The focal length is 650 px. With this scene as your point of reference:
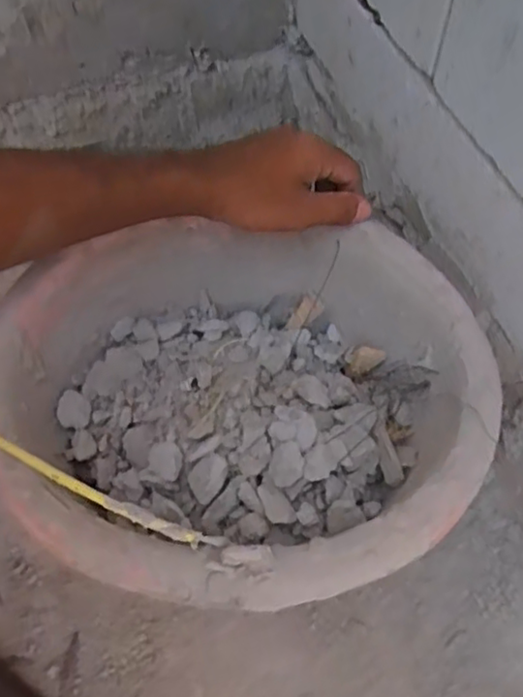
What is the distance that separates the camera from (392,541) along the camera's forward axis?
32.5cm

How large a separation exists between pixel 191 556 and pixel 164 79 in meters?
0.603

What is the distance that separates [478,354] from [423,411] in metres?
0.058

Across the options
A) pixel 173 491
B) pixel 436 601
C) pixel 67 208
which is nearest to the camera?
pixel 67 208

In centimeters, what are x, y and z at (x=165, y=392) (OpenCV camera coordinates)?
(-6.7, 2.9, 44.6)

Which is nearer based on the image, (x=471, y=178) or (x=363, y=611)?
(x=471, y=178)

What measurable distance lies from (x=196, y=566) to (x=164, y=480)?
0.089 metres

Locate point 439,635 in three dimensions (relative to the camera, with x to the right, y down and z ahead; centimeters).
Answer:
(12.4, 20.1, 50.2)

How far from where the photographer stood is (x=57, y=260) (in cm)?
42.9

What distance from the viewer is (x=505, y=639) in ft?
1.669

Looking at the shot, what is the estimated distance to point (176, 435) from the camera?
0.406 metres

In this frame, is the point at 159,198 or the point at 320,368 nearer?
the point at 159,198

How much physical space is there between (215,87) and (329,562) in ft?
2.040

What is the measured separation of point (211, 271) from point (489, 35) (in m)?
0.251

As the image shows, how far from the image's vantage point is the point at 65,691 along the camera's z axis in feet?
1.539

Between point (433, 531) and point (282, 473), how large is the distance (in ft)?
0.302

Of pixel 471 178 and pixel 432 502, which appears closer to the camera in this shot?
pixel 432 502

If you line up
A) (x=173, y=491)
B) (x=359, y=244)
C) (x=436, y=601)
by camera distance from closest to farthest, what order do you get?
1. (x=173, y=491)
2. (x=359, y=244)
3. (x=436, y=601)

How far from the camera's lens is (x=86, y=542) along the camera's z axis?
0.318 meters

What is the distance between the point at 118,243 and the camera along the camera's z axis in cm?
46.3

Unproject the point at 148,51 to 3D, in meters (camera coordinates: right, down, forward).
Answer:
(-0.130, -0.342, 0.703)

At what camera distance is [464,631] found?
501 mm

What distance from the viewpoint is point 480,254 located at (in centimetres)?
47.5
